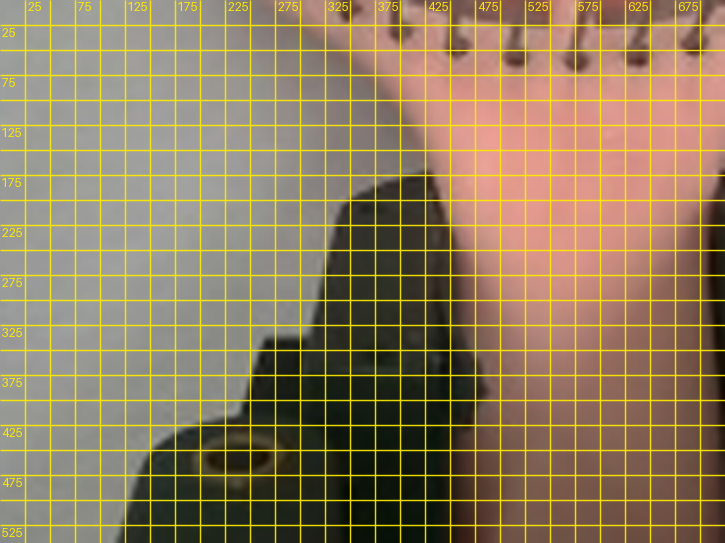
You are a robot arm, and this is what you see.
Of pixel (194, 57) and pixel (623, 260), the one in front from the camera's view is pixel (623, 260).
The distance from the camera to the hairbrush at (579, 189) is 0.093 m.
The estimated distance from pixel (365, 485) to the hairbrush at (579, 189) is 0.033 m.
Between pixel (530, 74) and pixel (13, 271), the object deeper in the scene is pixel (13, 271).
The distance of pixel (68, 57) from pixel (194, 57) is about 0.013 m.
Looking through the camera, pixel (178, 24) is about 0.122 m away.
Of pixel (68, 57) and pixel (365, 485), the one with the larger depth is pixel (68, 57).
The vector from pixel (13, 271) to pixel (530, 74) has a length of 0.055 m.
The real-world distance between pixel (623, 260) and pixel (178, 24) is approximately 0.055 m.
